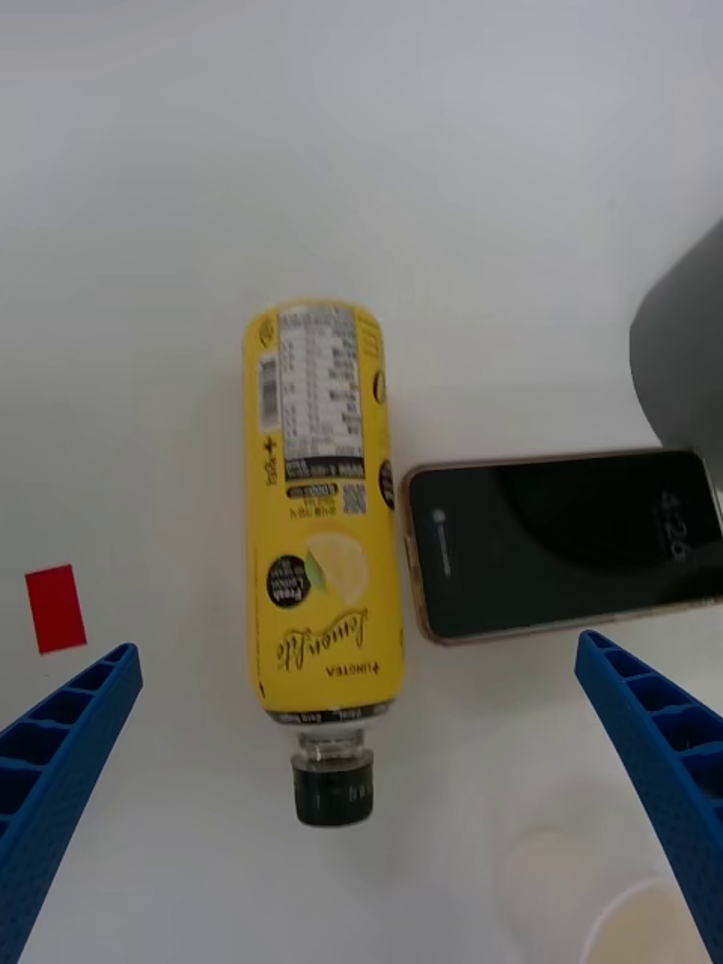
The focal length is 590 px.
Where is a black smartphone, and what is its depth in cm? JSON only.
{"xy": [564, 541], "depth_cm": 27.0}
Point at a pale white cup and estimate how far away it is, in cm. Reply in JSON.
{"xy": [601, 904], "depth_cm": 19.7}
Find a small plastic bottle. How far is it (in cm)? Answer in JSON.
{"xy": [320, 543], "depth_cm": 22.0}
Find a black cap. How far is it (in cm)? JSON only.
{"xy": [332, 784], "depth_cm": 21.6}
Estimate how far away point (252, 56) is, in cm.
34.2
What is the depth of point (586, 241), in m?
0.362
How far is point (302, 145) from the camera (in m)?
0.334
